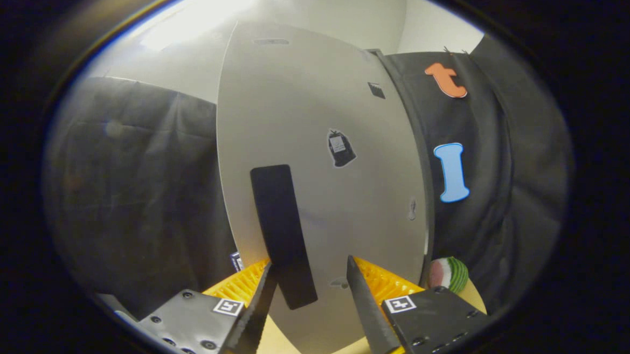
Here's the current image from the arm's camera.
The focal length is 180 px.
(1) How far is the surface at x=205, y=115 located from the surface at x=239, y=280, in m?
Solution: Approx. 1.095m.
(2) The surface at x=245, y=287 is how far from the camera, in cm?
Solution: Approx. 8.7cm.
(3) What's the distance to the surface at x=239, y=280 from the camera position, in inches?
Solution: Approx. 3.7in.
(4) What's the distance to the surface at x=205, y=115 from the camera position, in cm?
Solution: Approx. 84.8cm.
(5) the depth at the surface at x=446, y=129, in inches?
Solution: Approx. 24.1in.
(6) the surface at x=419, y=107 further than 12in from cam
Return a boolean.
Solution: True
